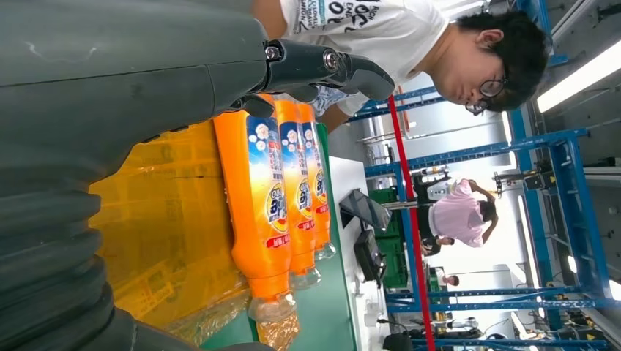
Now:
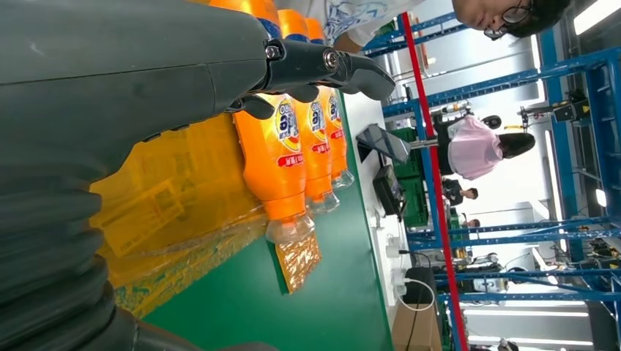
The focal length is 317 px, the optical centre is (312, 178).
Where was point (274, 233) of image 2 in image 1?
[257, 311]
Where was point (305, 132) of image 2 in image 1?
[293, 211]
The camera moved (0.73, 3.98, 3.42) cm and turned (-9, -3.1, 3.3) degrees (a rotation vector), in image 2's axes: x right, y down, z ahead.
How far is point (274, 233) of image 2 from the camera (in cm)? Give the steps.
Match in image 1: (257, 311)
Lens distortion: small
With the camera's turn undone = (257, 311) rotated by (9, 3.1, -3.3) degrees = (283, 257)
Shift in y = 257 - 233 = 24 px
Pixels from centre = 257 - 178 = 79 px
Depth = (focal length × move down - pixels from centre × move ahead) / shift = (317 × 3.98 - 79 × 3.42) / 24 = (1261.66 - 270.18) / 24 = 991.48 / 24 = 41.3 cm
